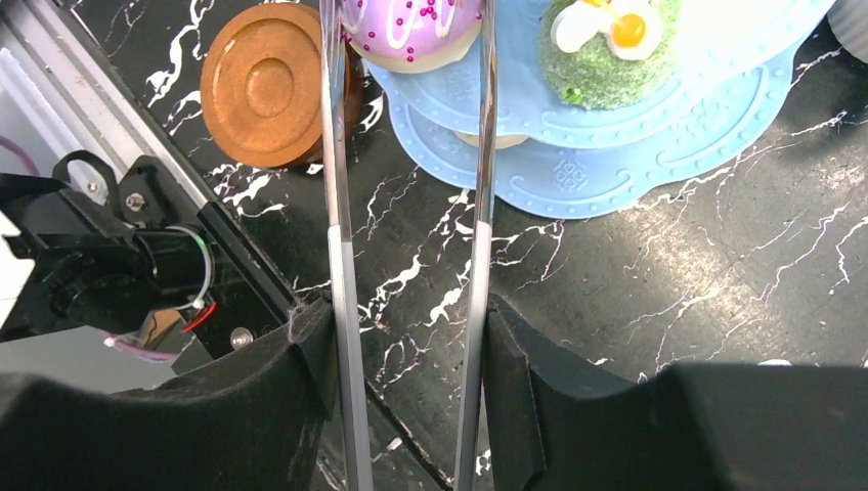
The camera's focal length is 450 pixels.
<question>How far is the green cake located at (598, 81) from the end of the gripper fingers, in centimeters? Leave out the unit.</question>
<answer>10.7</answer>
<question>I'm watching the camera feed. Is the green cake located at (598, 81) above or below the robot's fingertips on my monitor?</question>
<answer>above</answer>
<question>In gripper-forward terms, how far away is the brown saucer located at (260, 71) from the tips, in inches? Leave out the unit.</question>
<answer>8.2</answer>
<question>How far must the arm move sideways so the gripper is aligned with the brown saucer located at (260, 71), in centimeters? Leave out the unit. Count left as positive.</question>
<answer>10.9</answer>
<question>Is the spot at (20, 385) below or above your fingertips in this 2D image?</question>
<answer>below</answer>
